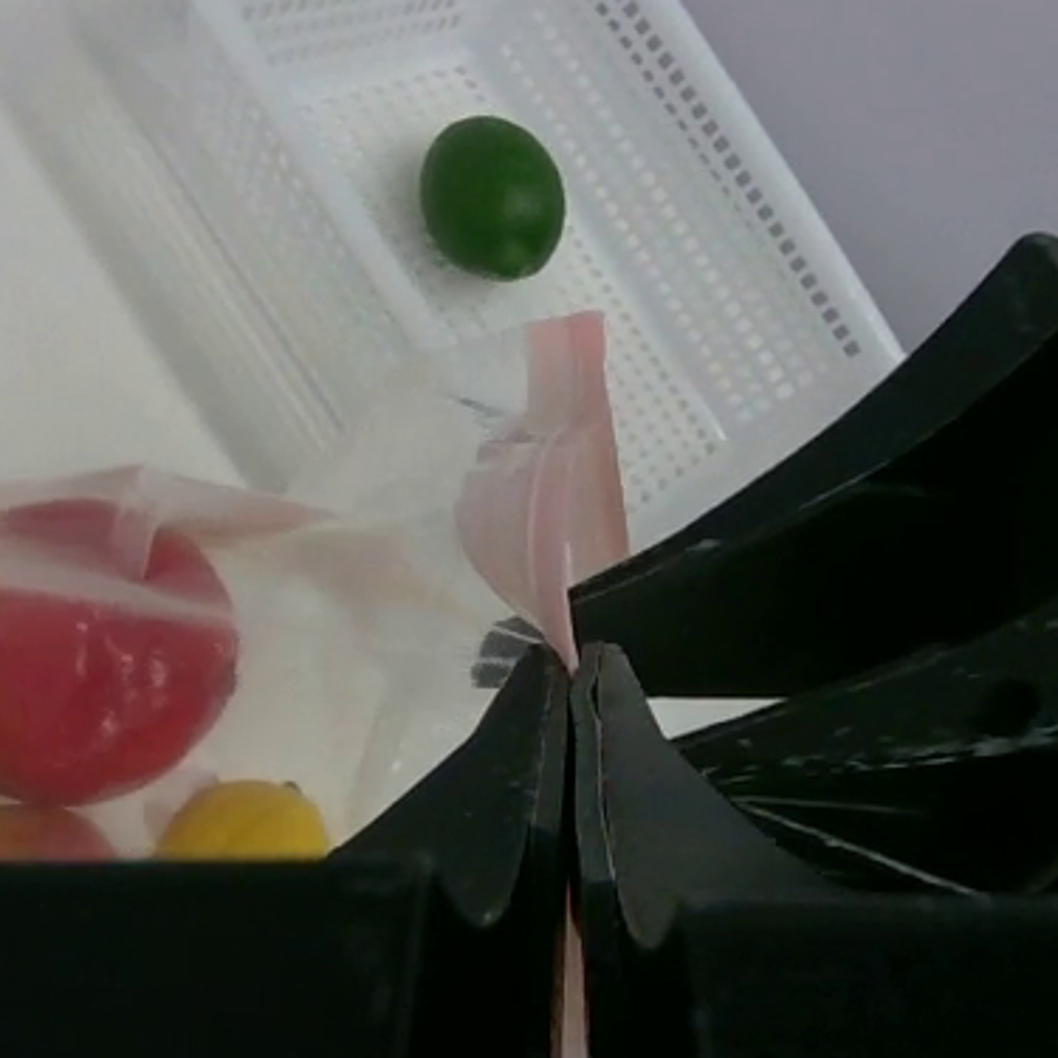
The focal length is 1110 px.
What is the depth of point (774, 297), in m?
0.585
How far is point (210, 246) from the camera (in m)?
0.476
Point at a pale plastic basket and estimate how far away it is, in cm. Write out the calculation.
Position in the image: (371, 1)
Edges: (219, 225), (792, 177)
Apparent size = sqrt((792 - 219)**2 + (225 - 177)**2) = 575 px
True size ~ 28.0 cm
Depth = focal length * true size / apparent size = 1110 * 28.0 / 575 = 54.1 cm
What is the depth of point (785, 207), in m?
0.560
